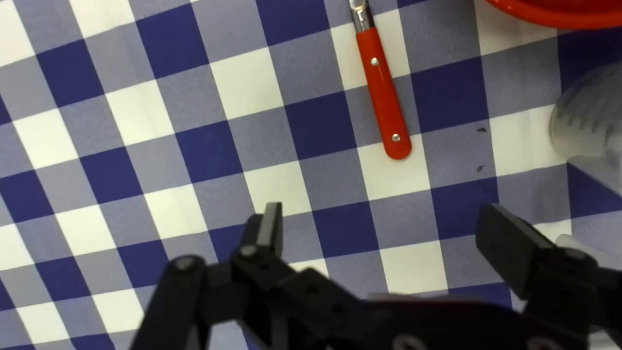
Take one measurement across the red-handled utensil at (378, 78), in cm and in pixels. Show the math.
Physical size ≈ 1.6 cm
Endpoints: (367, 82), (390, 75)
Apparent size = √((390 - 367)² + (82 - 75)²) = 24 px
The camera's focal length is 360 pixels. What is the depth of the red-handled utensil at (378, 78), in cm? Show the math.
Distance = focal length · physical size / apparent size = 360 · 1.6 / 24 = 24.0 cm
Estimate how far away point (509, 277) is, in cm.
13.5
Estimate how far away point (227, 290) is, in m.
0.110
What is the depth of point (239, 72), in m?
0.251
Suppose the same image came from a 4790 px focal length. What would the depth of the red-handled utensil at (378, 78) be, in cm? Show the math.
Distance = focal length · physical size / apparent size = 4790 · 1.6 / 24 = 319.3 cm
